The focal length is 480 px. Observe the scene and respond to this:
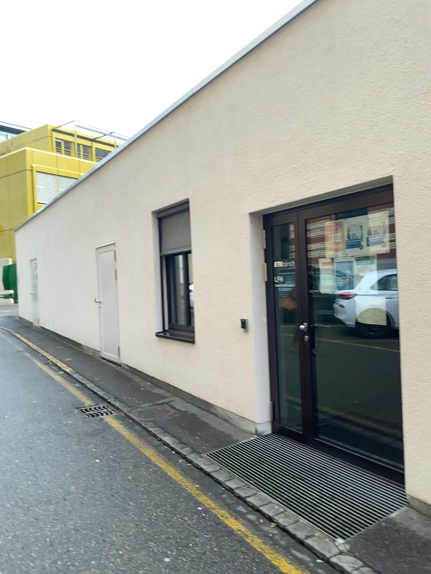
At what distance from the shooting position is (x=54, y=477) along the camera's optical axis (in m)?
3.79

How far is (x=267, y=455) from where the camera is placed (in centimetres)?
409

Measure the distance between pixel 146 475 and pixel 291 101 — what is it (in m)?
3.28

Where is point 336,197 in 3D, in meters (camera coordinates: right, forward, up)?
(0.97, 3.78, 0.66)

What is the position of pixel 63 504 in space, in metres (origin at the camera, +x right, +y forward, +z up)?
(-1.06, 3.34, -1.56)

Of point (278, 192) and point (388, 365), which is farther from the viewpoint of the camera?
point (278, 192)

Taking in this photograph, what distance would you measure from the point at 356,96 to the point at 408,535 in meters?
2.88

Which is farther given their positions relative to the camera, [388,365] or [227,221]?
[227,221]

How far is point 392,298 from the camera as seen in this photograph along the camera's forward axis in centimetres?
322

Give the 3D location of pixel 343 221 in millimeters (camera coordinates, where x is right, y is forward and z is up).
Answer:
(1026, 3805, 468)

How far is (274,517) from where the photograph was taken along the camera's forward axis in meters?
3.15

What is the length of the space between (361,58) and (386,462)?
9.52 ft

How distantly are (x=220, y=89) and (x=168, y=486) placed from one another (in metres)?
3.76

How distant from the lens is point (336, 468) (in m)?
3.69

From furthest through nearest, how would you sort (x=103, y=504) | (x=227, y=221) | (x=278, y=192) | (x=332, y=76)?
(x=227, y=221)
(x=278, y=192)
(x=332, y=76)
(x=103, y=504)

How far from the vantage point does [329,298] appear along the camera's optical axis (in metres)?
3.97

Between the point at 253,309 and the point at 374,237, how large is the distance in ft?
5.04

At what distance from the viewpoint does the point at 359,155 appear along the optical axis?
336 centimetres

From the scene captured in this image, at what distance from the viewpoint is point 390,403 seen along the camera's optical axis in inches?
132

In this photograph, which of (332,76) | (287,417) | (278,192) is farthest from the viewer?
(287,417)

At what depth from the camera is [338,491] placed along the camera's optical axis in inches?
133

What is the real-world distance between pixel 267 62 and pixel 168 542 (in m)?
3.81

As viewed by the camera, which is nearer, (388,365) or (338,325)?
(388,365)
